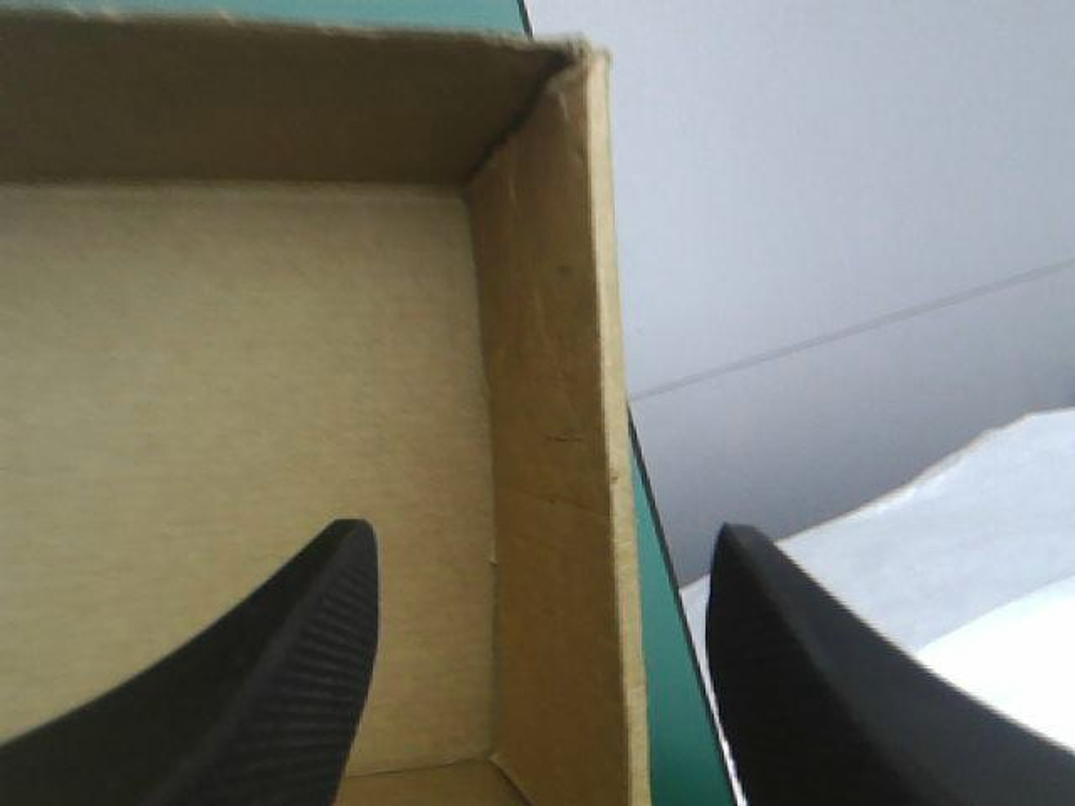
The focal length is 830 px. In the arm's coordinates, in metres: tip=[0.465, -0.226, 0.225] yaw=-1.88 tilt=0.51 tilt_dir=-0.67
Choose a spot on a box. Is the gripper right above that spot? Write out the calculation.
Box: pixel (308, 259)
Spot straight below the gripper: (458, 520)
Offset right in the image ≈ -0.044 m
Offset up in the image ≈ 0.071 m
Image right, in the arm's axes = (cos(yaw), sin(yaw)) = (cos(-1.88), sin(-1.88)) = (-0.304, -0.953)
Image up, in the arm's axes = (-sin(yaw), cos(yaw)) = (0.953, -0.304)
Move = offset right · image right + offset up · image up = -0.044 · (-0.304, -0.953) + 0.071 · (0.953, -0.304) = (0.081, 0.020) m
Target = tip + move = (0.465, -0.226) + (0.081, 0.020) = (0.546, -0.206) m
Length of the move = √(0.081² + 0.020²) = 0.083 m
Lined up (within 0.02 m)? 0.083 ≥ 0.02, so no
